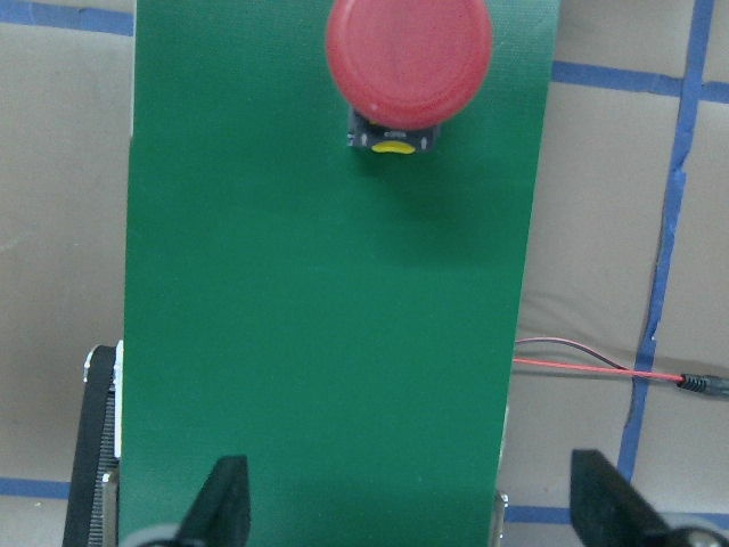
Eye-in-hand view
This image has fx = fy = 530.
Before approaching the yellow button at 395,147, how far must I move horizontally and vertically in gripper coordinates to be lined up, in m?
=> Move the gripper 0.002 meters left and 0.097 meters up.
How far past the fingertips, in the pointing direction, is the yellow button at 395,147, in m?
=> Still 0.025 meters.
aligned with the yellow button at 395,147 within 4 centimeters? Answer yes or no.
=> no
